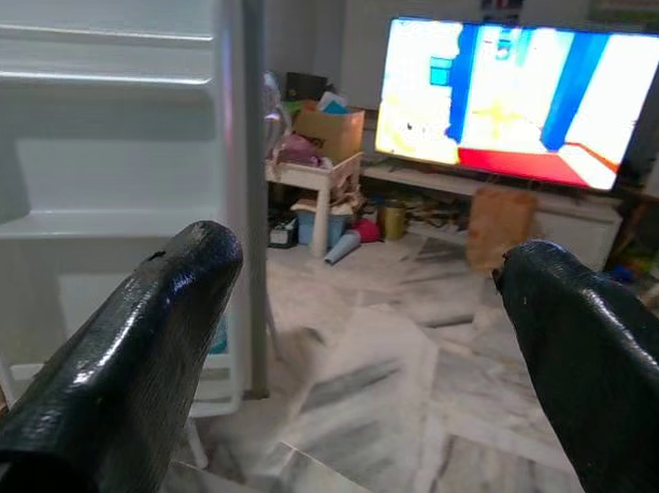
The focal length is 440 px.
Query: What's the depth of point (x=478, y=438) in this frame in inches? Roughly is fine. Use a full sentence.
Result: The distance between the camera and point (x=478, y=438) comes out to 42 in.
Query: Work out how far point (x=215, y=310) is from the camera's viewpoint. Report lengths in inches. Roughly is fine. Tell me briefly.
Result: The camera sees point (x=215, y=310) at a depth of 4 in.
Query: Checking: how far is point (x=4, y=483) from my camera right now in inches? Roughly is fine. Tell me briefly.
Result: Along the camera's viewing axis, point (x=4, y=483) is 3 in out.
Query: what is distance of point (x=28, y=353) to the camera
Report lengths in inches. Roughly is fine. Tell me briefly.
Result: The depth at point (x=28, y=353) is 27 in.
